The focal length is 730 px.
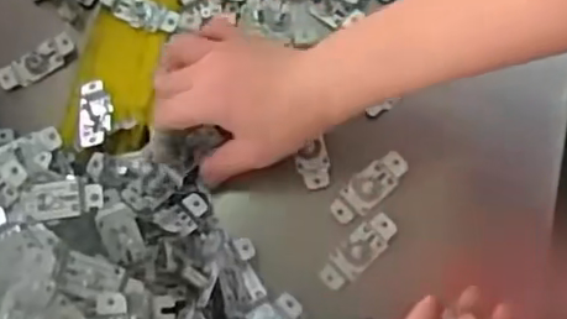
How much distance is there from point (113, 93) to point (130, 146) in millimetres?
59

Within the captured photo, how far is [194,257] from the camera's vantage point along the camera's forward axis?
51.4 cm

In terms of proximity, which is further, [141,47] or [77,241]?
[141,47]

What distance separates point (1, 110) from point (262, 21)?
219mm

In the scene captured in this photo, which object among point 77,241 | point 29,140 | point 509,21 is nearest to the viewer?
point 509,21

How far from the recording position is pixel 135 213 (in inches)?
19.29

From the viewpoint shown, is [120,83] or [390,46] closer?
[390,46]

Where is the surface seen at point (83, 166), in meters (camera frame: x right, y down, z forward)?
(-0.144, 0.005, 0.523)

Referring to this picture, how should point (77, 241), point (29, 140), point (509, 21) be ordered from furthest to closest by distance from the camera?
1. point (29, 140)
2. point (77, 241)
3. point (509, 21)

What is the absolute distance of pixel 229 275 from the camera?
513mm

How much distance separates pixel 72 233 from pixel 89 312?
0.215ft

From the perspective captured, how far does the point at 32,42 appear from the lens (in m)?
0.58

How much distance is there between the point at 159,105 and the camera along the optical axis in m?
0.51

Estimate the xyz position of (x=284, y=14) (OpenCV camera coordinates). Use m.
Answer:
(0.001, -0.115, 0.580)

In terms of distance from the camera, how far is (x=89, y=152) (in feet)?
1.75

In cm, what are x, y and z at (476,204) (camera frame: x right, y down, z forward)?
(15.3, 3.6, 58.6)

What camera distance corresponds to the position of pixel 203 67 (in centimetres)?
50.3

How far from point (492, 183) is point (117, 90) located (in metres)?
0.31

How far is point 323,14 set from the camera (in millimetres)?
576

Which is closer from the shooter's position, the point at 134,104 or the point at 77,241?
the point at 77,241

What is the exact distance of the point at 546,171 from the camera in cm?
57.5

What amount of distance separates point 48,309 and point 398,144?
0.987ft

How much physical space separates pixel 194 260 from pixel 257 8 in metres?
0.21
